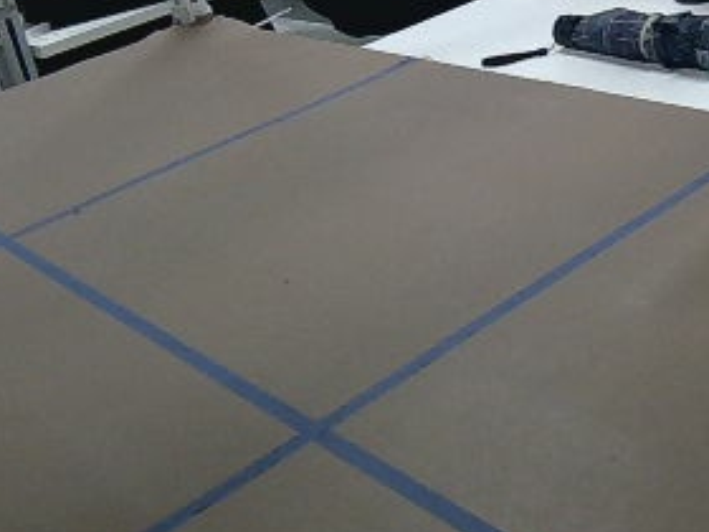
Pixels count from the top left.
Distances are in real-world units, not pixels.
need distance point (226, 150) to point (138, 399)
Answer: 14.0 inches
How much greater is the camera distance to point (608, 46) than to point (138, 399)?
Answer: 23.9 inches
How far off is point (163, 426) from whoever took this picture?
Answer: 24.2 inches
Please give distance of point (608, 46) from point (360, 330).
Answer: 28.0 inches
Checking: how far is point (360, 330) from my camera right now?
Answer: 25.7 inches
